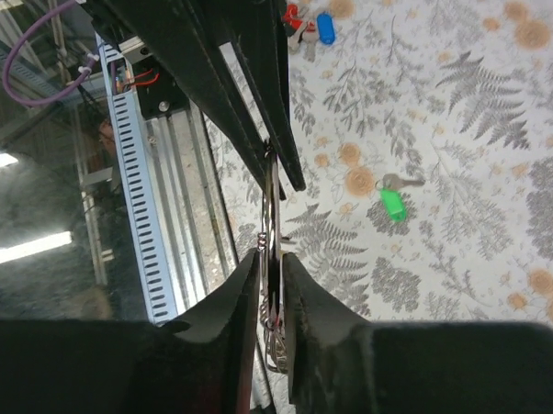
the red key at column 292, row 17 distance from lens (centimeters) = 52.3
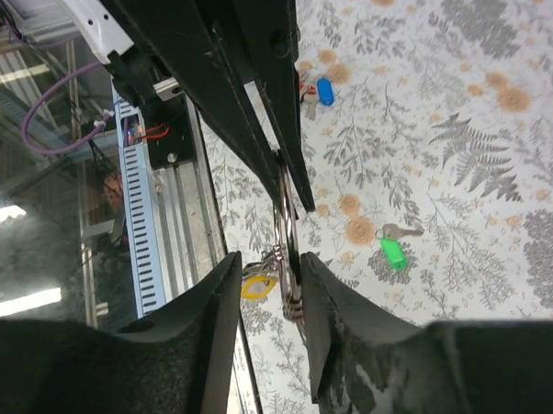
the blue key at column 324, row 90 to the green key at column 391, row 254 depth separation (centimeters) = 9.0
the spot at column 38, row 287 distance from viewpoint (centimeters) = 49.2
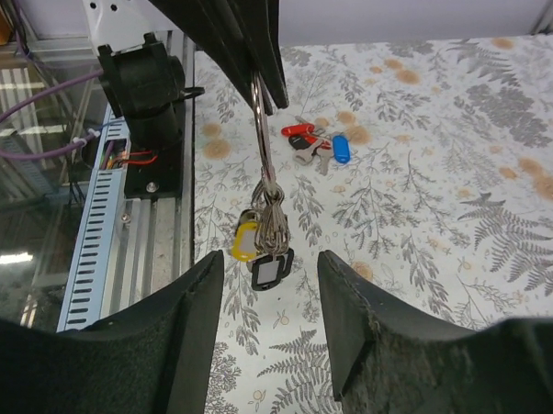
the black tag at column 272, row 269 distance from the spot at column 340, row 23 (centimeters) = 63.5
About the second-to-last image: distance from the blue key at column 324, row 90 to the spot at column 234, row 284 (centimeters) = 49.1
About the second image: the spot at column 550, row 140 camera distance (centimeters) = 51.3
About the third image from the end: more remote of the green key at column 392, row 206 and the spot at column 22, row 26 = spot at column 22, row 26
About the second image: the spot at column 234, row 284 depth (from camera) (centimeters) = 12.5
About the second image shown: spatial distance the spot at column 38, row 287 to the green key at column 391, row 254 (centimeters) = 48.7
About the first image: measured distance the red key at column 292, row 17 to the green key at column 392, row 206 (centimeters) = 30.8
